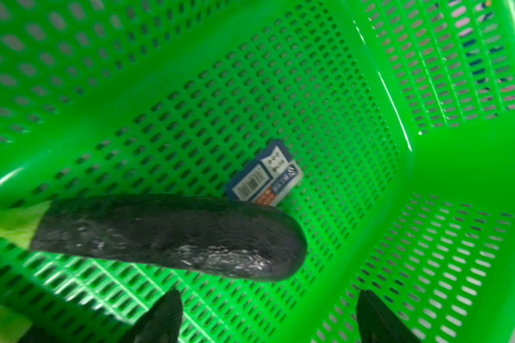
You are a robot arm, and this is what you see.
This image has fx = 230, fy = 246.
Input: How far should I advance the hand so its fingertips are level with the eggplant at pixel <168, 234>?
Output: Looks like 2.6 cm.
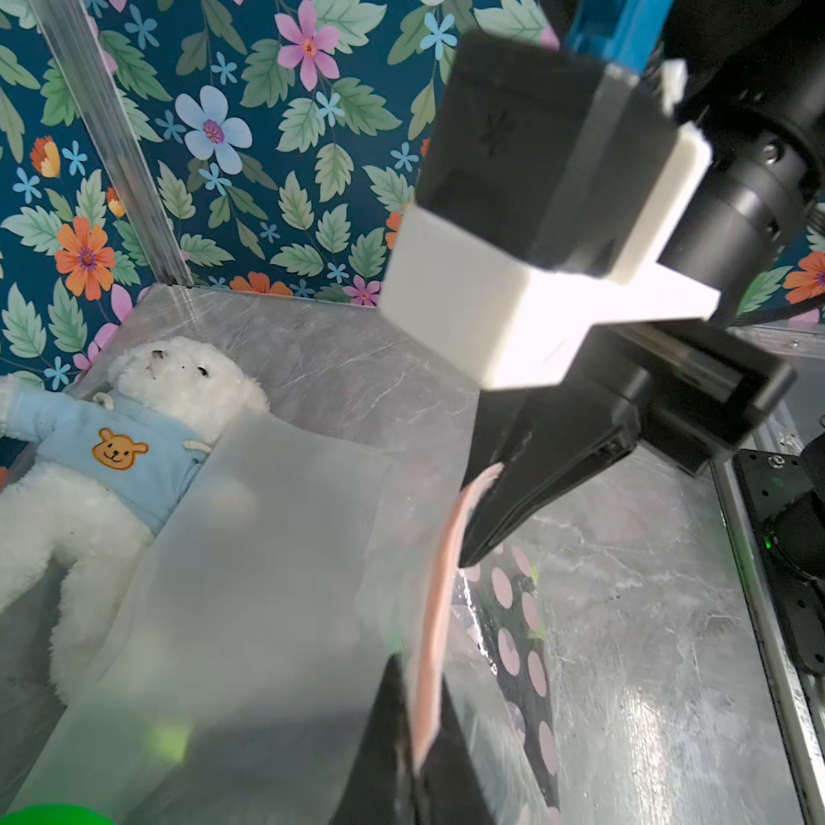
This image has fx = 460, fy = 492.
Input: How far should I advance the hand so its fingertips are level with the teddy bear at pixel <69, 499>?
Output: Looks like 22.6 cm.
